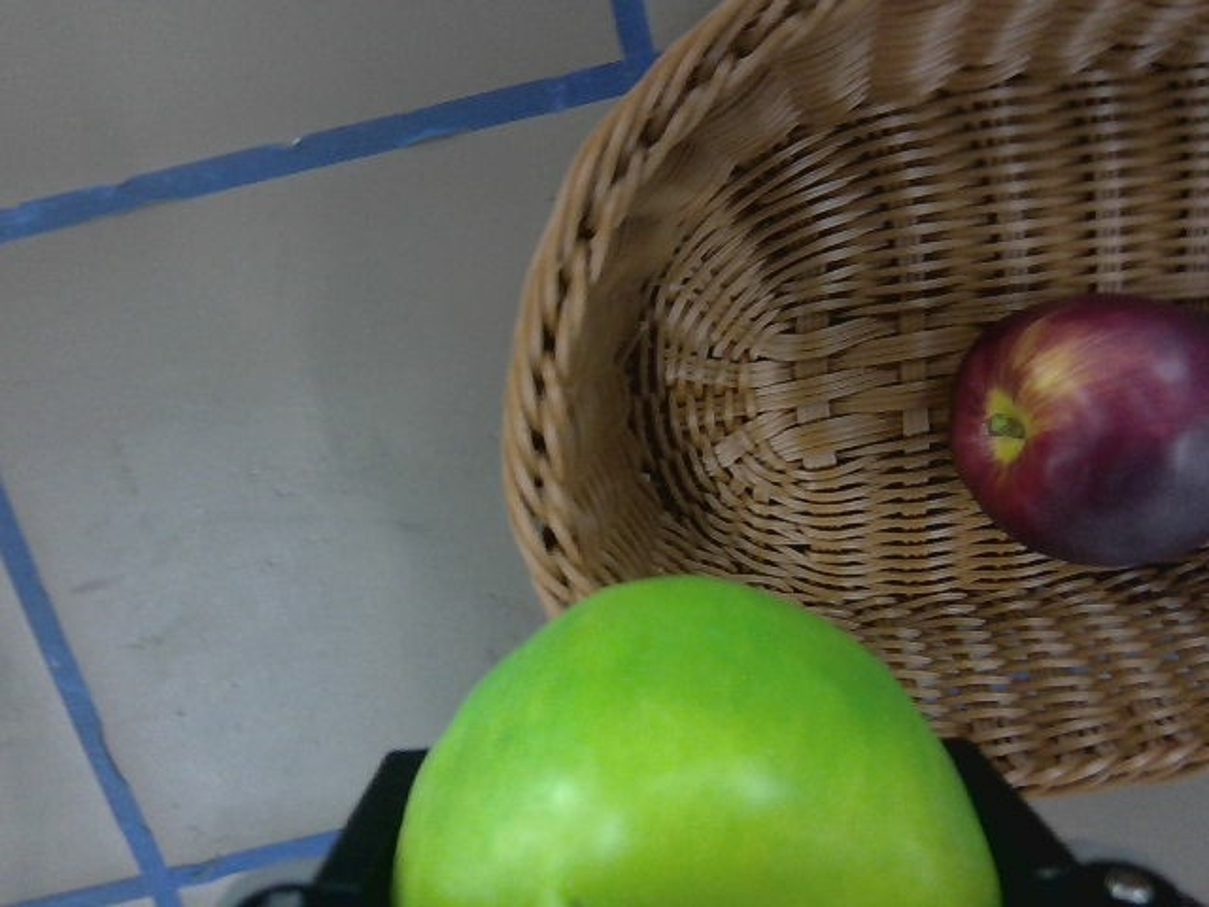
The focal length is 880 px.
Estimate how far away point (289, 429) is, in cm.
28.7
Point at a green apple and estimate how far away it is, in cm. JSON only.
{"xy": [690, 745], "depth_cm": 10.5}
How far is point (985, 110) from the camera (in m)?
0.270
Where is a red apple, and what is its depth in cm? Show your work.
Position in the image: (1081, 401)
Opposite edges: (1079, 297), (1079, 562)
Size in the image = 562 − 297 = 265 px
Physical size ≈ 7.6 cm
Distance = focal length × physical size / size in the image = 880 × 7.6 / 265 = 25.2 cm
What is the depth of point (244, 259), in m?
0.273
